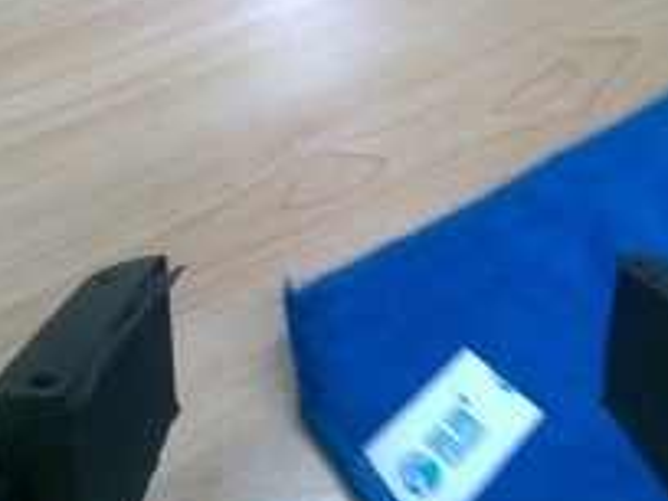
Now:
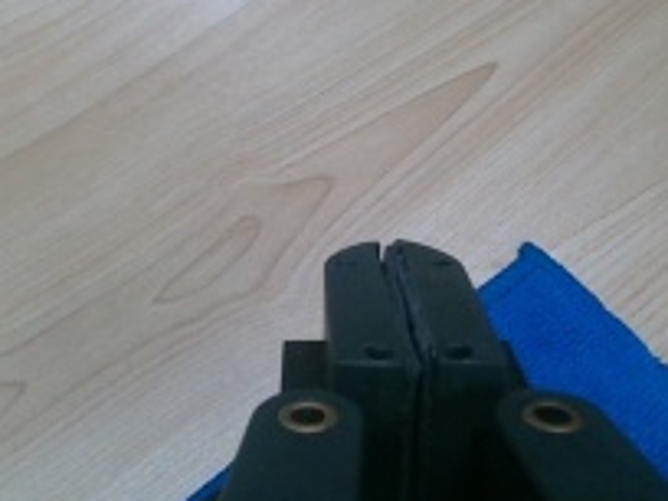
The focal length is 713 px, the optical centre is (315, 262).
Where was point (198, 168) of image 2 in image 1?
[513, 20]
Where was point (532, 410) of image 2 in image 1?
on the gripper
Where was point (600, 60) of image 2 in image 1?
out of view
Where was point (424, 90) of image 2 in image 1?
out of view
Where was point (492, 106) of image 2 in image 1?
out of view
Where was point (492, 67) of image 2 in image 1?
out of view
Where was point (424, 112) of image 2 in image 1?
out of view
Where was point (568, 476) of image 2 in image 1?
on the gripper
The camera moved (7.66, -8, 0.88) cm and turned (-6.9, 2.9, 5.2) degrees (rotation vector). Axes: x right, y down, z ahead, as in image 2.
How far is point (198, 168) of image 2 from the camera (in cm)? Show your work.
Same point in image 1: (513, 20)
Lens distortion: small
With the camera's turn undone = (513, 20) rotated by (6.9, -2.9, -5.2) degrees = (456, -93)
Shift in y = -93 - 168 = -261 px
Pixels from centre = -93 - 262 = -355 px
Depth = (focal length * move down - pixels from centre * move ahead) / shift = (713 * (-8) - (-355) * 0.88) / (-261) = (-5704 - (-312.4)) / (-261) = -5391.6 / (-261) = 20.7 cm
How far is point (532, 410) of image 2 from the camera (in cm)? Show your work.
Same point in image 1: it moves with the camera, so can't triangulate
Depth by eye ≈ 7.5 cm
